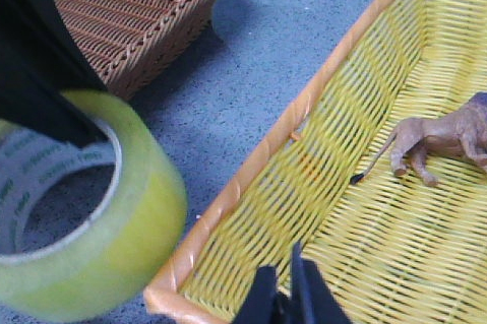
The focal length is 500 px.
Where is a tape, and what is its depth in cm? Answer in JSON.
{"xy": [74, 278], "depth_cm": 21.4}
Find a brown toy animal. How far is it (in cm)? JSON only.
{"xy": [472, 131], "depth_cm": 36.0}
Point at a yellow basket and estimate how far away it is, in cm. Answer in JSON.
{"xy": [470, 279], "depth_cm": 31.2}
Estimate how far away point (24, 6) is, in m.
0.224
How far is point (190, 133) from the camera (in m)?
0.423
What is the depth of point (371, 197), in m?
0.360
